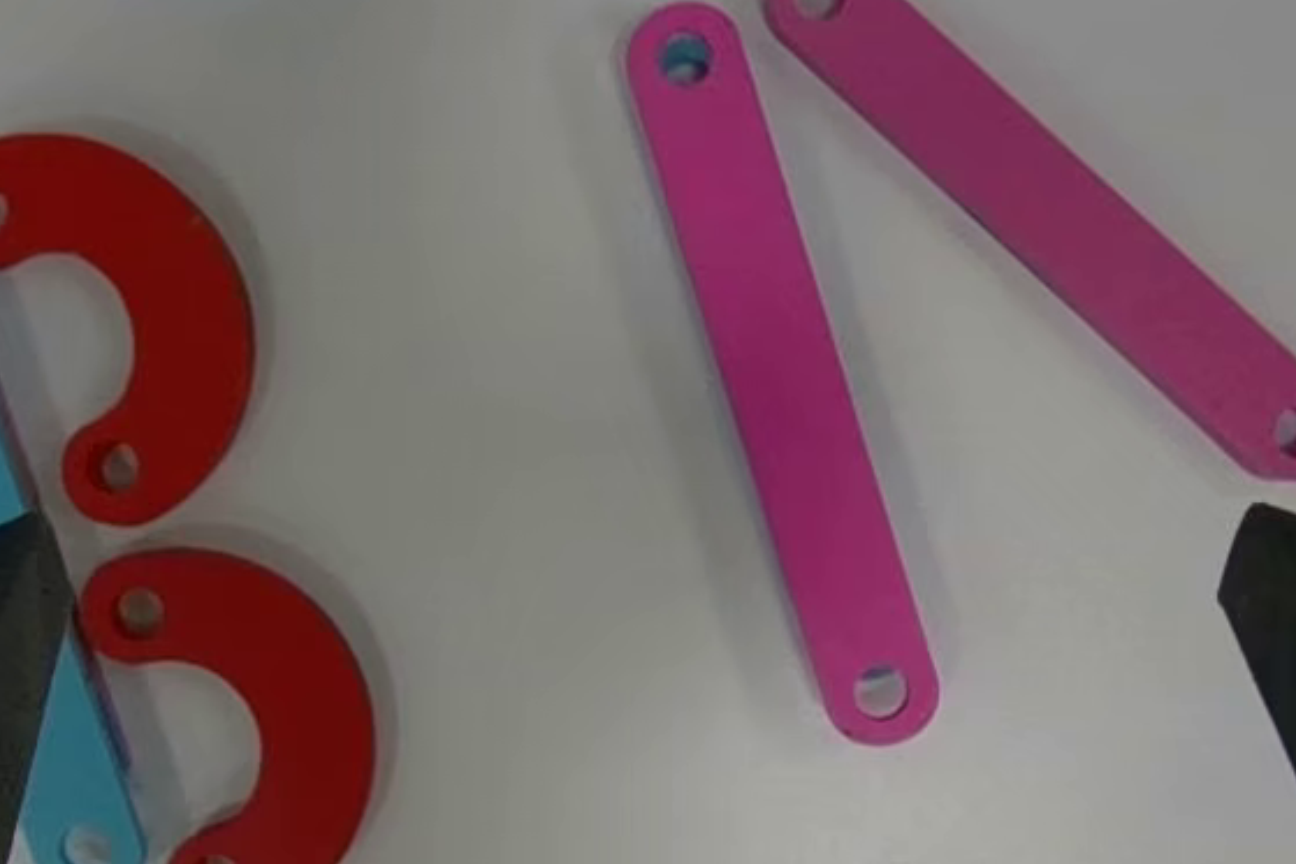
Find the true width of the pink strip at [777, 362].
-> 2.0 cm
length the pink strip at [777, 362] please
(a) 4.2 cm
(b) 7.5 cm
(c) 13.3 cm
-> c
